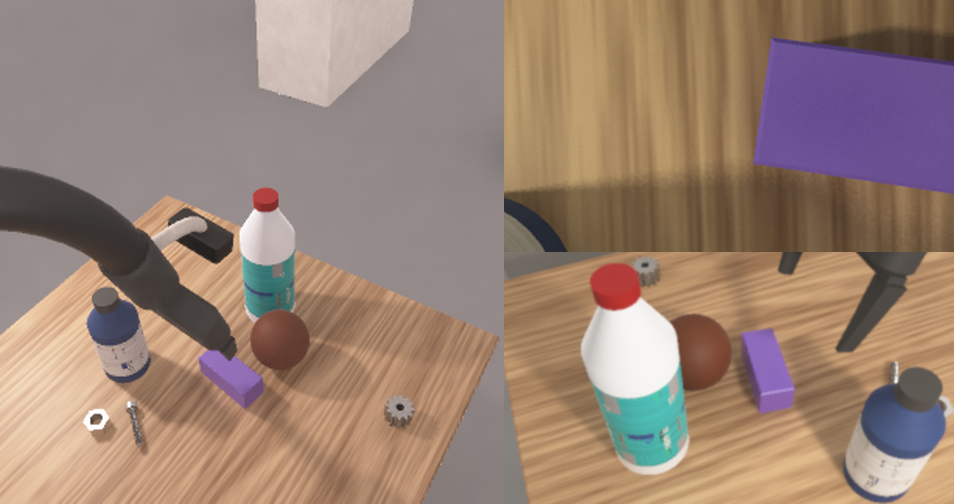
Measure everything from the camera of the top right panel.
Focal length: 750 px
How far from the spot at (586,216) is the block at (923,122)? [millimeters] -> It's about 107 millimeters.
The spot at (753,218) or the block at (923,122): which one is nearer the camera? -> I'd say the block at (923,122).
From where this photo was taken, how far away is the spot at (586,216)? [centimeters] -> About 23.2 centimeters.
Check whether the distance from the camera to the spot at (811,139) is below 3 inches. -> no
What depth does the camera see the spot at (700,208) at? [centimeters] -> 22.7 centimeters, roughly.
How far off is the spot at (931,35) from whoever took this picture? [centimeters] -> Roughly 21.7 centimeters from the viewpoint.
